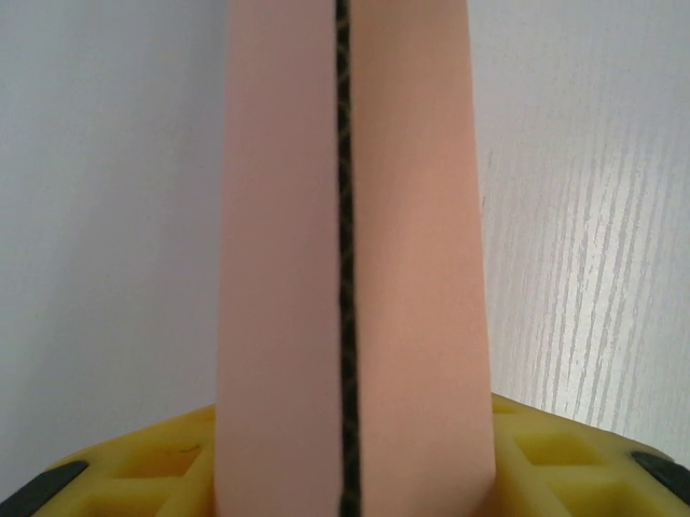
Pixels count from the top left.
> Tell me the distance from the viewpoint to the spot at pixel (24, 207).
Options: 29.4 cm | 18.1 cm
18.1 cm
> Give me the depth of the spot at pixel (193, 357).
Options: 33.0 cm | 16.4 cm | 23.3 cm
16.4 cm
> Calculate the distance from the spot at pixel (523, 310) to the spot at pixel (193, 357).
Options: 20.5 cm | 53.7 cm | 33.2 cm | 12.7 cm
12.7 cm
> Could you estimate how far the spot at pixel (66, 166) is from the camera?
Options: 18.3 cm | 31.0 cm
18.3 cm
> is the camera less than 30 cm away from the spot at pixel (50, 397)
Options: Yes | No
Yes
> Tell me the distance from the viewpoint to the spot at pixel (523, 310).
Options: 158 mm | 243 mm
158 mm
